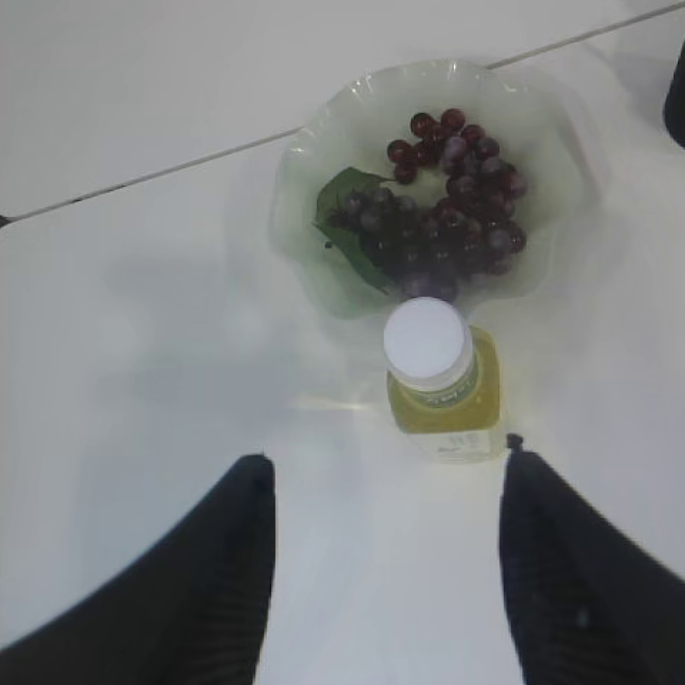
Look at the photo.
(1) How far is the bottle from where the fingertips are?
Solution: approx. 7.4 inches
